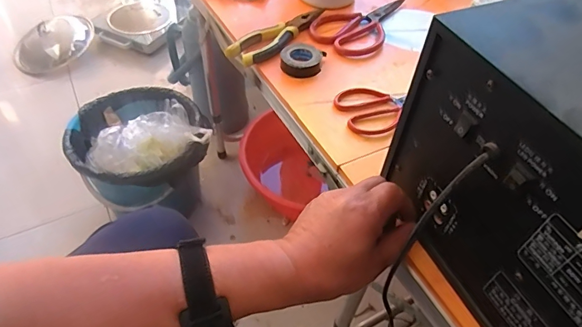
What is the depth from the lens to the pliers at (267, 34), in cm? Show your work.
Opposite edges: (227, 57), (324, 9)
True span across the line of sight ≈ 15.6 cm
Span in pixels = √((324 - 227)² + (57 - 9)²) = 108 px
Focal length ≈ 420 px
Distance from the camera = focal length × true span / span in pixels = 420 × 15.6 / 108 = 60.7 cm
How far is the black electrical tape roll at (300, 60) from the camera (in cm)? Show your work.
Opposite edges: (280, 55), (326, 55)
True span across the line of sight ≈ 6.2 cm
Span in pixels = 326 - 280 = 46 px
Distance from the camera = focal length × true span / span in pixels = 420 × 6.2 / 46 = 56.6 cm
